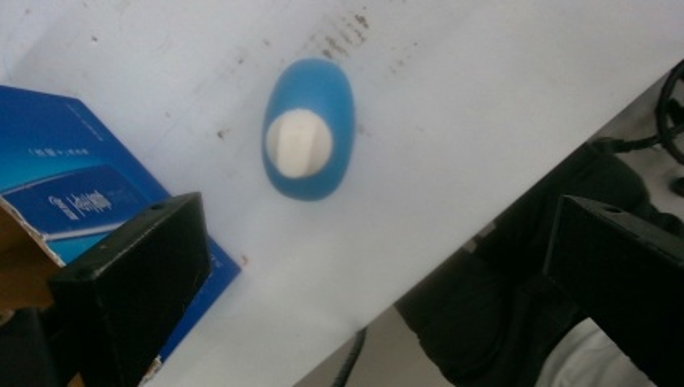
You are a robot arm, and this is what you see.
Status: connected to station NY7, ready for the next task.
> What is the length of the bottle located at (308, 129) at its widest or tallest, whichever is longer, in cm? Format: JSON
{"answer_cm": 8.3}
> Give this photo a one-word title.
Workspace
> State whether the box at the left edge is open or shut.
open
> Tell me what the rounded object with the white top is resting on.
It is resting on a white tabletop.
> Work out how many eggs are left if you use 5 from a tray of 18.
There are 13 eggs left.
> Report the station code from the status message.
NY7
